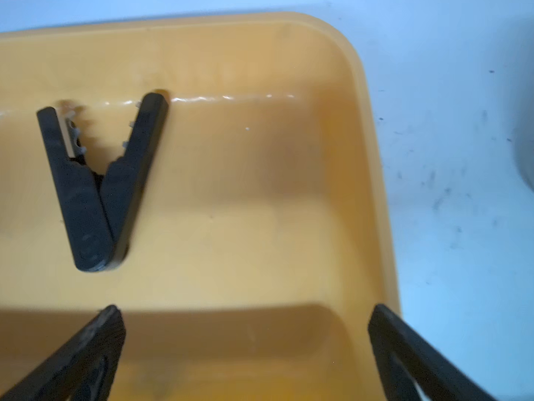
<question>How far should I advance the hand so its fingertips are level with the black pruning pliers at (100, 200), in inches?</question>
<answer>3.9</answer>
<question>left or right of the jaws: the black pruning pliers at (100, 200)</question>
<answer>left</answer>
